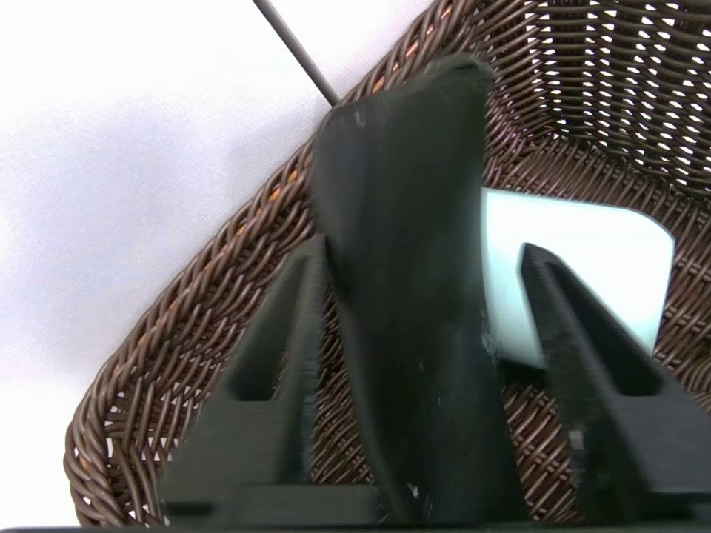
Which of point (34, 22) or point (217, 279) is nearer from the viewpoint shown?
point (34, 22)

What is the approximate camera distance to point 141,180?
0.17 m

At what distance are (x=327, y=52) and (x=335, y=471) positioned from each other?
7.63 inches

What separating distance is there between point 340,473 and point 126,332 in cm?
12.1

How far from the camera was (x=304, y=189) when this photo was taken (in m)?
0.20

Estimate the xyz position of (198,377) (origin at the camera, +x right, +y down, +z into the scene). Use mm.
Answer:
(-70, 50, 218)

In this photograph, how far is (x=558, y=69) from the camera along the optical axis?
0.22 meters

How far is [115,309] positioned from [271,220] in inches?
2.85

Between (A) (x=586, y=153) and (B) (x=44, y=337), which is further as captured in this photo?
(A) (x=586, y=153)

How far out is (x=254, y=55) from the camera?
0.554ft

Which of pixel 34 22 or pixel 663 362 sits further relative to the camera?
pixel 663 362

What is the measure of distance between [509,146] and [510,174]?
0.050 feet

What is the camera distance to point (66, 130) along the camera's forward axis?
0.15m

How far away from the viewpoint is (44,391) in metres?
0.20

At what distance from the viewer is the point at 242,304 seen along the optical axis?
212 millimetres

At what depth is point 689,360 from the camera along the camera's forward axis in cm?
18.7

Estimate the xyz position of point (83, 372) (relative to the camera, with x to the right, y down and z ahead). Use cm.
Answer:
(-11.5, 4.5, 20.9)
